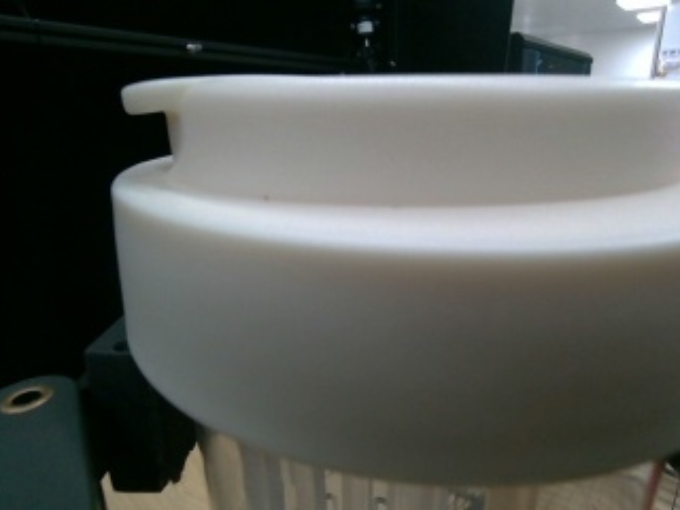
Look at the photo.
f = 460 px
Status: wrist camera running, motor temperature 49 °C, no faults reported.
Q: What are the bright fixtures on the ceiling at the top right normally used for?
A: They are normally used to light up a room.
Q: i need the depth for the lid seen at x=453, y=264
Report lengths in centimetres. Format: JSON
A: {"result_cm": 4.8}
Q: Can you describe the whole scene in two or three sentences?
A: A large, round, white piece with a stepped rim fills most of the view, sitting above a see-through section. At the lower left are dark parts, one with a ringed hole, and much of the background is black. A brighter part of the room shows at the top right.
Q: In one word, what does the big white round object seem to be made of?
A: Plastic
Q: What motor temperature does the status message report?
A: 49 °C
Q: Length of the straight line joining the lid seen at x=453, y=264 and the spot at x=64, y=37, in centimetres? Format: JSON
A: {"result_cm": 103.3}
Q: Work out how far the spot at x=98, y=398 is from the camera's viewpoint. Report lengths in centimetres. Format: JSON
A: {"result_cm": 8.3}
